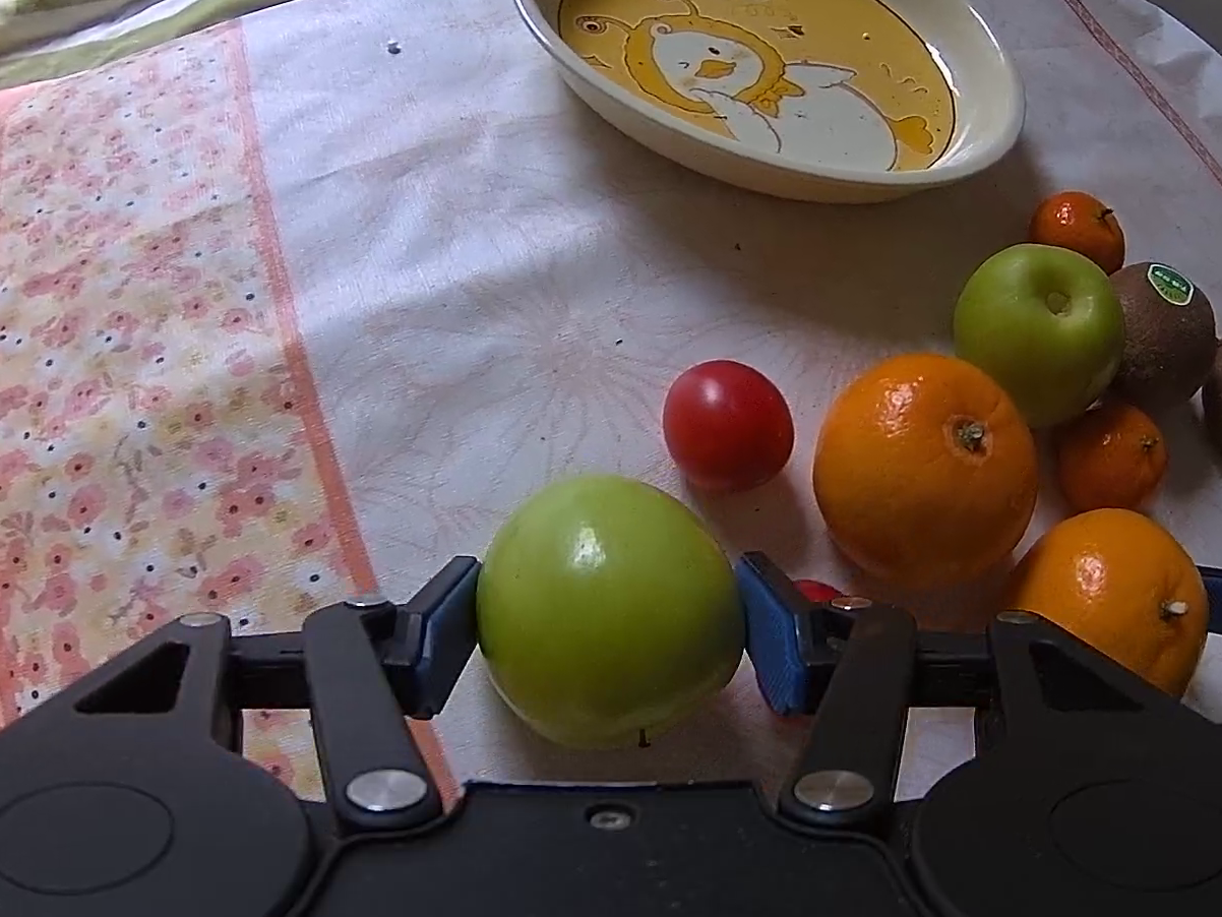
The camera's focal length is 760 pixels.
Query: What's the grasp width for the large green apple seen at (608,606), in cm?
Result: Best guess: 4.7 cm.
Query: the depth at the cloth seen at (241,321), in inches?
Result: Roughly 7.7 in.
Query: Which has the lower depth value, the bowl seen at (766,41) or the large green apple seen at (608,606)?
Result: The large green apple, by the look of it.
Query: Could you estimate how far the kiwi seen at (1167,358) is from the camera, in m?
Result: Roughly 0.193 m.
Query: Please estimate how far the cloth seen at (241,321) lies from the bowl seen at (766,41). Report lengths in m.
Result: Just about 0.218 m.
